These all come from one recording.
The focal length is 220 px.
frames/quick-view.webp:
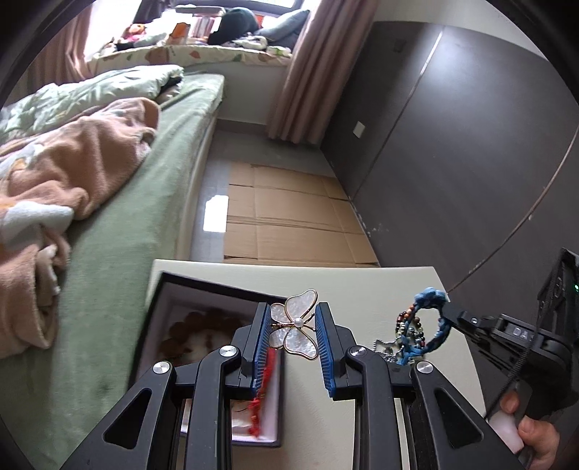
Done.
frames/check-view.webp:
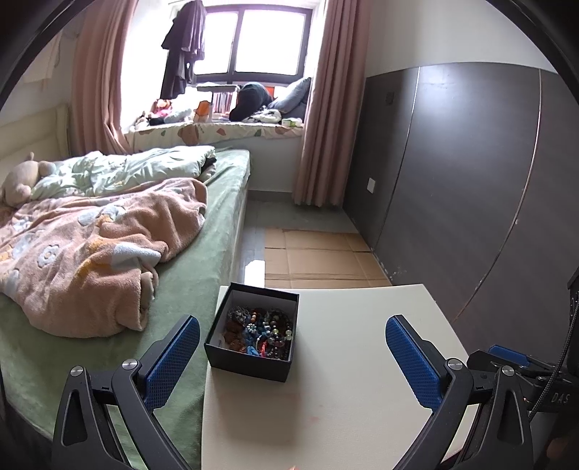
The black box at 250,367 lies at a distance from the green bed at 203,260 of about 0.27m.
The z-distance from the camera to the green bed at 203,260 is 0.44m.
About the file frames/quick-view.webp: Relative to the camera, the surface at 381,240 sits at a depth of 0.98m.
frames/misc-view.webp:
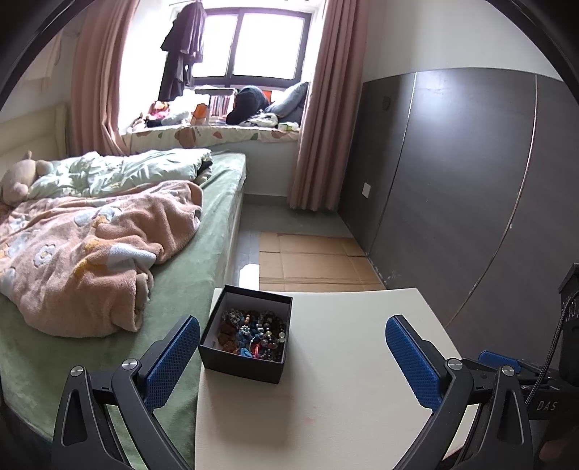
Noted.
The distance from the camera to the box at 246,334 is 0.28m.
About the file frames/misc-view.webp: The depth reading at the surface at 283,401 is 0.24m.
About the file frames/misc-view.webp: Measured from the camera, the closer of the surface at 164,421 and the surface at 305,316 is the surface at 164,421.
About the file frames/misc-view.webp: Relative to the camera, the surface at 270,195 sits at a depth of 1.82m.
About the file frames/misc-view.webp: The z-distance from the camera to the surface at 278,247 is 1.36m.
